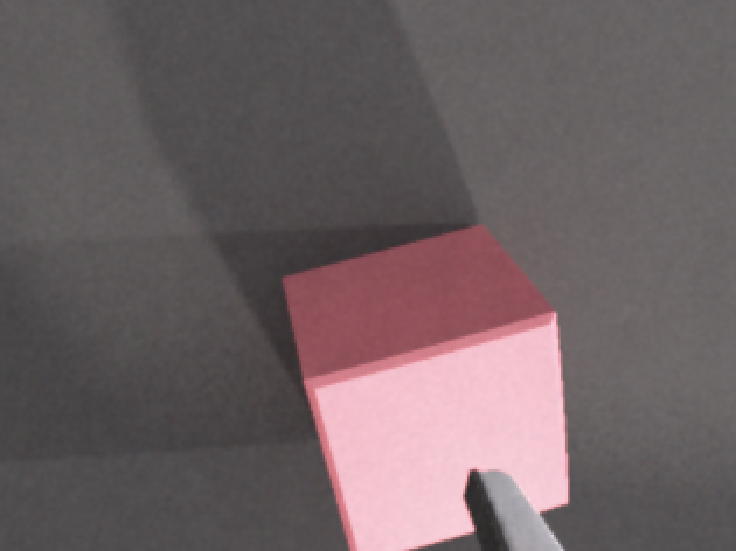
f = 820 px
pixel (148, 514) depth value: 196 mm
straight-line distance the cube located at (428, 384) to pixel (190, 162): 66 mm
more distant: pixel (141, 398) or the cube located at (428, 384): Pixel (141, 398)
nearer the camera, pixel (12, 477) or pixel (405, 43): Pixel (405, 43)
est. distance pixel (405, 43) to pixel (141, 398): 98 mm
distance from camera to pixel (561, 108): 172 mm
